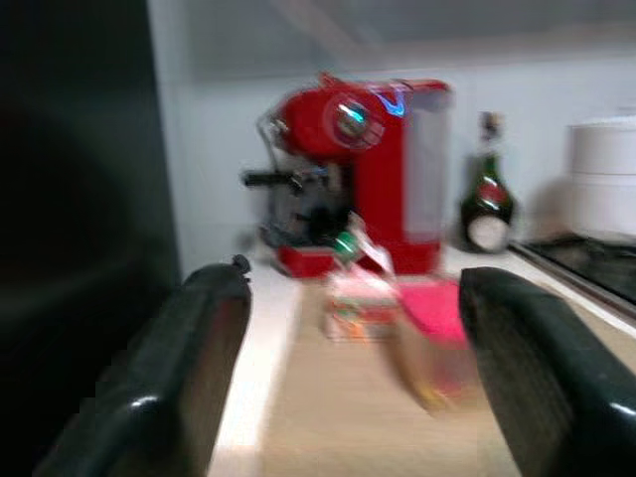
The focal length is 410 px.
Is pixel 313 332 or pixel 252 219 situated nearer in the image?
pixel 313 332

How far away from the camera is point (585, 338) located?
0.063 m

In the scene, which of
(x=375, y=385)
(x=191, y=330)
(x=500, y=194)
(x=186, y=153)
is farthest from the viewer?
(x=186, y=153)

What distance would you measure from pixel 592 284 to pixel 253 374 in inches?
16.93

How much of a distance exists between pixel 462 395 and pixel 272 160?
558 millimetres

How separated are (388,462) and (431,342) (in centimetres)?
8.0

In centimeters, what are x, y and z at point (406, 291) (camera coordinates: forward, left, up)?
(33.7, -7.1, -4.4)

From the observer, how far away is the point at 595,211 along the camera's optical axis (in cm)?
57.0

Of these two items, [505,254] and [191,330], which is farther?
[505,254]

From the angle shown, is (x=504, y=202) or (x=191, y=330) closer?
(x=191, y=330)

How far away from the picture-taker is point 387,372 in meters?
0.338

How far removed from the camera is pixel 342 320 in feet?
1.280

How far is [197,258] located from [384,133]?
1.566 ft

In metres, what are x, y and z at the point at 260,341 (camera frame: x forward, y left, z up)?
(0.407, 0.062, -0.104)

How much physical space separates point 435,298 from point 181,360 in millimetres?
284

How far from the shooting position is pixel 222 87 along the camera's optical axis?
2.533ft

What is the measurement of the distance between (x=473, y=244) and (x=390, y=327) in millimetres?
367

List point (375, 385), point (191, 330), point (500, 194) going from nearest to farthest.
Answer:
1. point (191, 330)
2. point (375, 385)
3. point (500, 194)

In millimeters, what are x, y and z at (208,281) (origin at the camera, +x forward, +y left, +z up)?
(83, 23, -9)

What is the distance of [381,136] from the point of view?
55.0 centimetres

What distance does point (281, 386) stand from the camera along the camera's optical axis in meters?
0.326

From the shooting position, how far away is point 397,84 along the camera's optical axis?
0.537 meters

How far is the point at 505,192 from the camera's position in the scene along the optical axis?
67.3 cm
